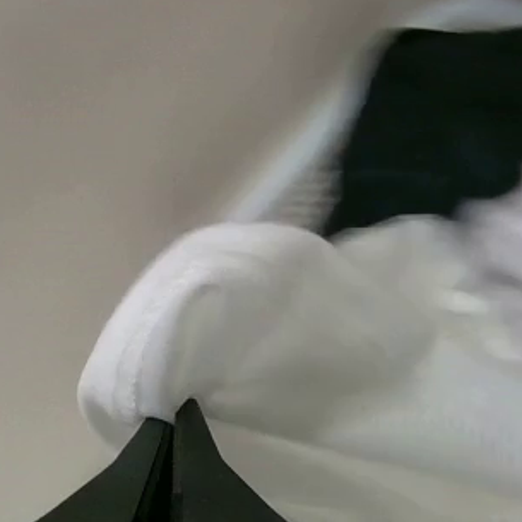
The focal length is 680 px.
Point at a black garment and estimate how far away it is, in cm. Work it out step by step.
Position in the image: (457, 108)
Edges: (456, 34), (484, 197)
Apparent size = sqrt((484 - 456)**2 + (197 - 34)**2) = 165 px
Actual size ~ 8.5 cm
Distance = focal length * actual size / apparent size = 680 * 8.5 / 165 = 35.0 cm
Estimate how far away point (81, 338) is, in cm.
47.2
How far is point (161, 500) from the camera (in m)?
0.097
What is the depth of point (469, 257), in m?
0.367
